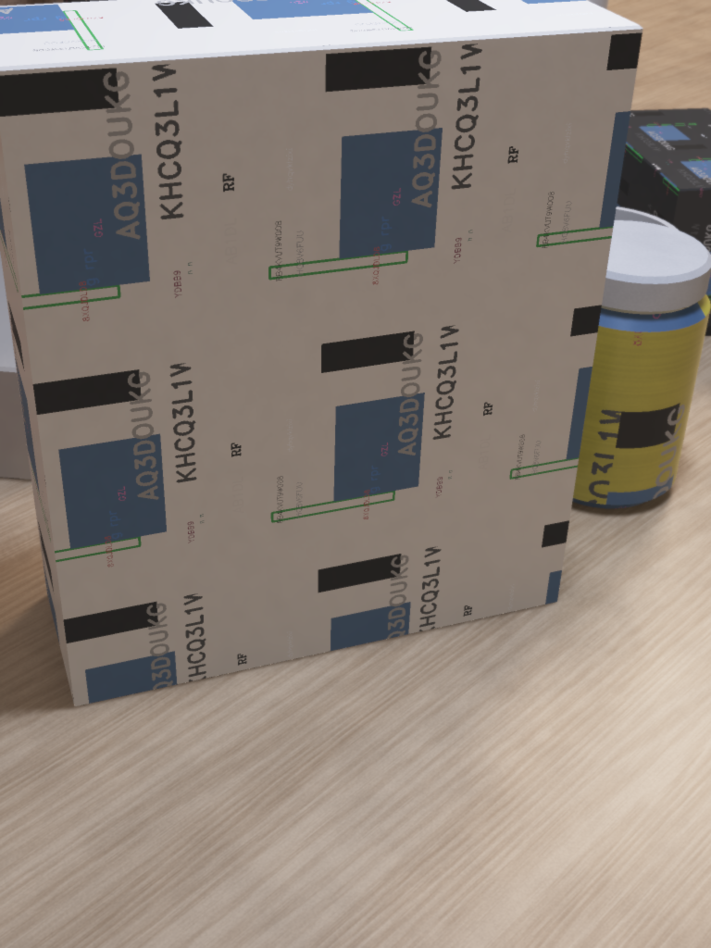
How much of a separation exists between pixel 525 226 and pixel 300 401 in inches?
3.28

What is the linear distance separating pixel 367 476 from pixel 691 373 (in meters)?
0.156

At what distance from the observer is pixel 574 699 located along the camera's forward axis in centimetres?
41.3

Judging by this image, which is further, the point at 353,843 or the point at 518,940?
the point at 353,843

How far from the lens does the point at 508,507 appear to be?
0.422m

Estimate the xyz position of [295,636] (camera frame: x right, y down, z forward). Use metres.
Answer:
(-0.020, 0.055, 0.420)

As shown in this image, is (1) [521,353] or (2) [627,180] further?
(2) [627,180]

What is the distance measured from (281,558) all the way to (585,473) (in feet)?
0.495

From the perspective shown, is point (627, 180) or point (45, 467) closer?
point (45, 467)

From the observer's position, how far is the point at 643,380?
0.468 meters

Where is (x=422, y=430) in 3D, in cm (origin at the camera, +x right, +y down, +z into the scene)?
(2.1, -1.4, 39.2)

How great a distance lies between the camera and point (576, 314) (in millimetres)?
388

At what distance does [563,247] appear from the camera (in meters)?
0.373

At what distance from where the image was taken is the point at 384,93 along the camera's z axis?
32.8 centimetres

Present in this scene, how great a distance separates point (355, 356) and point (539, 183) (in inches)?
2.85

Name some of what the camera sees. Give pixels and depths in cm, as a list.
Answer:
- jar [642,365]: 46.4 cm

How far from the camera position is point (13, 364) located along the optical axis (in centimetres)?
48.6

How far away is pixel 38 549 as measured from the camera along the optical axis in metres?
0.474
